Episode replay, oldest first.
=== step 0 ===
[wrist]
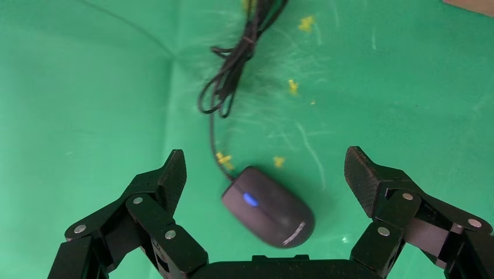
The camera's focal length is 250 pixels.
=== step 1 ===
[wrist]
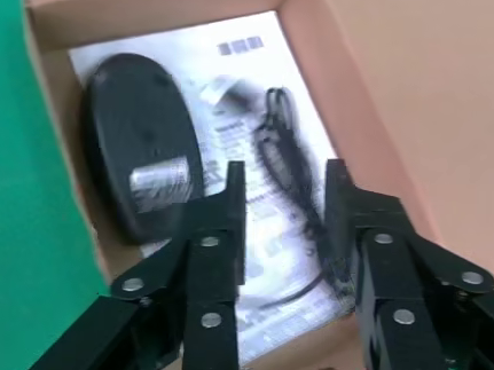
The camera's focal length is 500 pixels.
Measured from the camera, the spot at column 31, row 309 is 25cm away.
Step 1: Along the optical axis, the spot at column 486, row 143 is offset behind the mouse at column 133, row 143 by 5cm.
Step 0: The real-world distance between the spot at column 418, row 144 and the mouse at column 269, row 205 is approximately 18cm.
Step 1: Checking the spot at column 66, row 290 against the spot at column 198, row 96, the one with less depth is the spot at column 66, row 290.
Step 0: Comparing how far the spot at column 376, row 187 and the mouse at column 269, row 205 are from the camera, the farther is the mouse at column 269, row 205.
